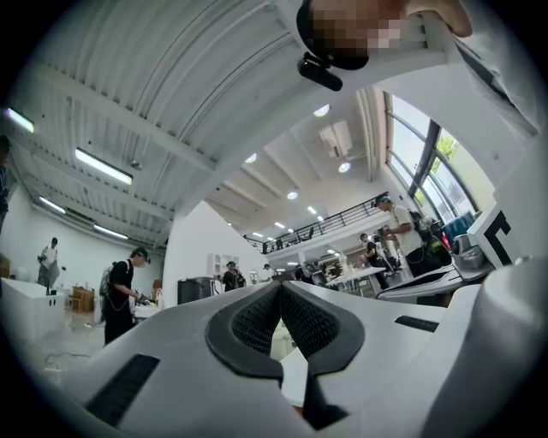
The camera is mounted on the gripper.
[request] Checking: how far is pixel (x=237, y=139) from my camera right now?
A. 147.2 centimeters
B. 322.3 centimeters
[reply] A
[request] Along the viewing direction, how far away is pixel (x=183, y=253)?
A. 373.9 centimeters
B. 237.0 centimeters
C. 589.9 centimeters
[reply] B
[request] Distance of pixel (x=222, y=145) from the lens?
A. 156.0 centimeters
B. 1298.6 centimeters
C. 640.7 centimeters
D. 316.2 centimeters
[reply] A
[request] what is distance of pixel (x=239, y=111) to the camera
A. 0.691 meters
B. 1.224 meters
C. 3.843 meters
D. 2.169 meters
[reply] B
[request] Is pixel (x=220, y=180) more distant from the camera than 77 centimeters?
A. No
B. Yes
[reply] B
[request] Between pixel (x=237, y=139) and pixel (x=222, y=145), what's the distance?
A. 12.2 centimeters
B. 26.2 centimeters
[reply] B
